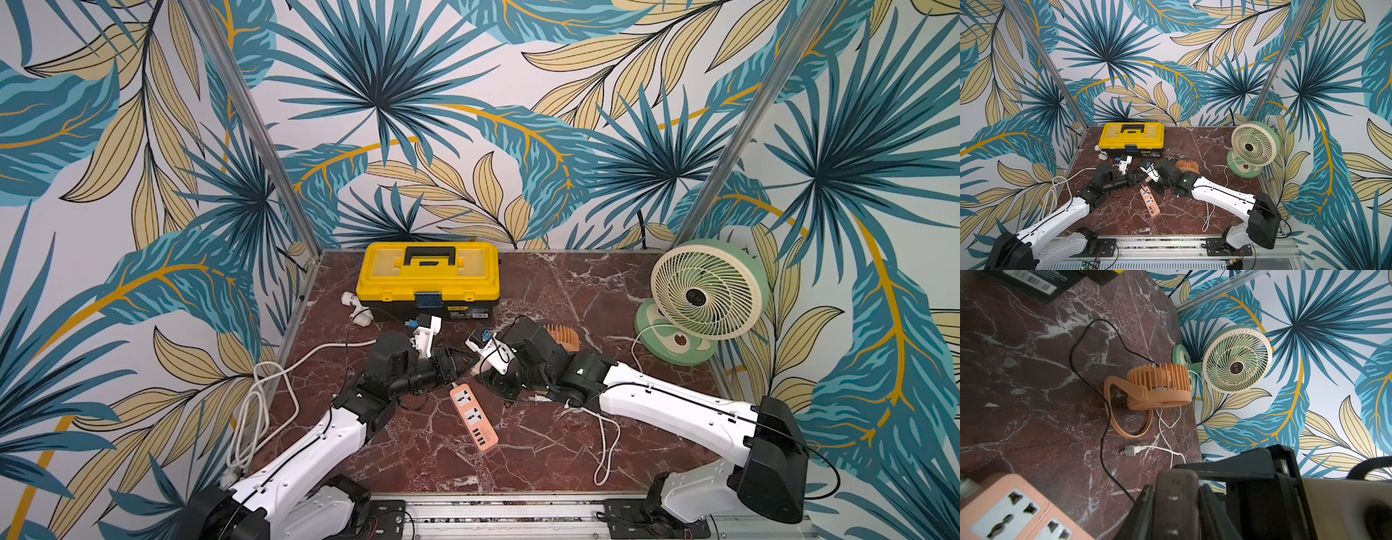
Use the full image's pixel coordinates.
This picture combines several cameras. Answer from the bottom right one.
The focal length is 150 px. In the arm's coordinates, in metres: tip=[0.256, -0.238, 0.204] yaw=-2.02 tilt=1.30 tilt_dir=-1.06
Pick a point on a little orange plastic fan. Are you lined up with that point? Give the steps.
Little orange plastic fan: pixel (1160, 387)
Where the gripper would land if it went straight down: (1175, 490)
Gap right in the picture: about 0.089 m, ignoring height (the point only appears left of the landing spot because of the viewpoint)
Gap up in the picture: about 0.137 m
Picture right, in the arm's axes = (cos(yaw), sin(yaw)) = (cos(-2.02), sin(-2.02)) = (-0.434, -0.901)
Picture up, in the arm's axes = (-sin(yaw), cos(yaw)) = (0.901, -0.434)
Move = gap right * picture right + gap up * picture up = 0.089 * (-0.434, -0.901) + 0.137 * (0.901, -0.434) = (0.085, -0.140) m
New position = tip + move = (0.256, -0.238) + (0.085, -0.140) = (0.341, -0.378) m
Length of the move = sqrt(0.085^2 + (-0.140)^2) = 0.164 m
Lined up (within 0.02 m)? 0.164 >= 0.02, so no
